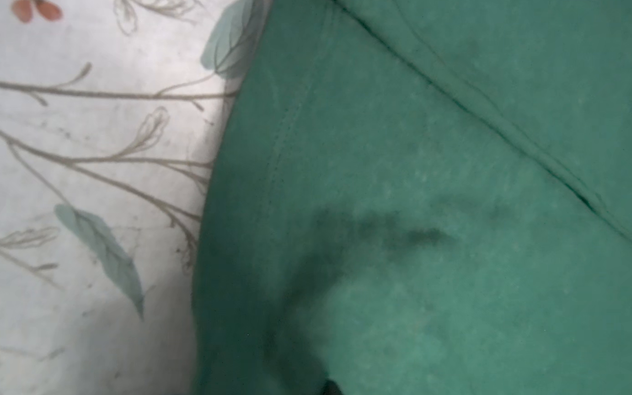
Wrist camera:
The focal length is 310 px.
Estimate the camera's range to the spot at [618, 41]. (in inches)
7.3 inches
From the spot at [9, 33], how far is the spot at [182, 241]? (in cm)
6.2 centimetres
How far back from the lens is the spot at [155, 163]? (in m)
0.082 metres
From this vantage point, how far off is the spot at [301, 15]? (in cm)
10.4 centimetres
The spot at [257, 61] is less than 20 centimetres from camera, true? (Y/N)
Y
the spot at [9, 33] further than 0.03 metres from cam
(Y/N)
Y
